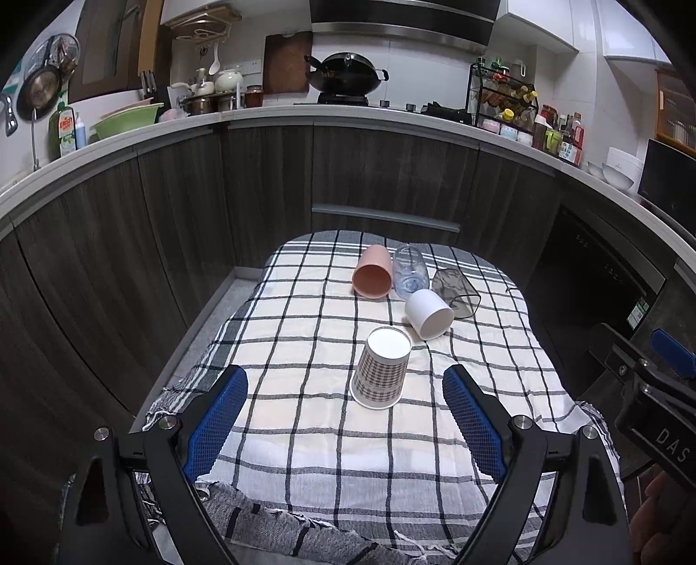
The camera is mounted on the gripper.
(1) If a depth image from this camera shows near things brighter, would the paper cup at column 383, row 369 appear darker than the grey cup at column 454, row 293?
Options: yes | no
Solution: no
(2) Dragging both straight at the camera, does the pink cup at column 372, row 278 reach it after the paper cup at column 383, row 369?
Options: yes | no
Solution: yes
